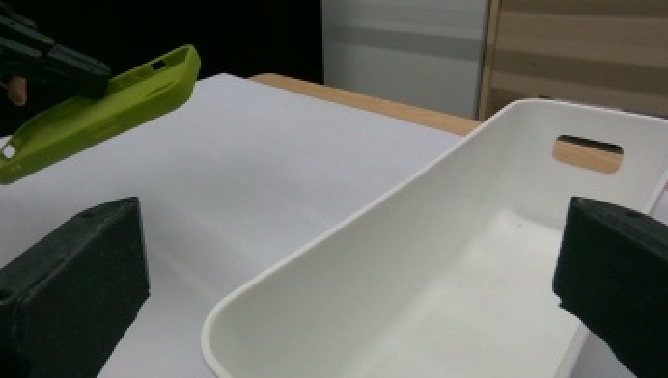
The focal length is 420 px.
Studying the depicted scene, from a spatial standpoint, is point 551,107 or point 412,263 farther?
point 551,107

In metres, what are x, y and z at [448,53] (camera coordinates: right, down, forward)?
(0.413, -0.494, 1.534)

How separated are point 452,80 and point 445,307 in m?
1.440

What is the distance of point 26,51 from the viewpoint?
0.267 metres

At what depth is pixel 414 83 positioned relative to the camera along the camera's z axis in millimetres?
1676

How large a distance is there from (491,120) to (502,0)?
131.5 centimetres

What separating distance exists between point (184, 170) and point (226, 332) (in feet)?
1.061

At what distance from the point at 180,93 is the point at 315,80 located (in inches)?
61.09

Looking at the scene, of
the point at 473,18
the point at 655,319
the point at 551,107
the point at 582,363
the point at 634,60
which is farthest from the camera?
the point at 473,18

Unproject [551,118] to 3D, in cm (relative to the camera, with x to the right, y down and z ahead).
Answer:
(14.8, -4.9, 29.4)

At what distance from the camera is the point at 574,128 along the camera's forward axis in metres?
0.286

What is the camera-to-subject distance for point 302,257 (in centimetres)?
16.7

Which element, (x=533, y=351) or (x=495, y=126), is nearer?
(x=533, y=351)

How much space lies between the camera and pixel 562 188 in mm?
307

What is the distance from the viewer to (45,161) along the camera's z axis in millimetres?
254

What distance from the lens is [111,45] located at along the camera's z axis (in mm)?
1069

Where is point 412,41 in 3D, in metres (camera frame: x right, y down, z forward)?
(0.294, -0.562, 1.600)

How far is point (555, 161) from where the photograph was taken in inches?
11.99

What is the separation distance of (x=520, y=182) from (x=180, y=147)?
365 millimetres

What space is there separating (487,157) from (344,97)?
41.3 centimetres

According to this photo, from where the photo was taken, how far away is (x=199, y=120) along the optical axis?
1.849 ft

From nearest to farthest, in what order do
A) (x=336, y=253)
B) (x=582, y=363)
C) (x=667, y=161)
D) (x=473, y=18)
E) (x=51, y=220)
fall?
(x=336, y=253) < (x=582, y=363) < (x=667, y=161) < (x=51, y=220) < (x=473, y=18)

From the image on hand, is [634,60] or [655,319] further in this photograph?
[634,60]
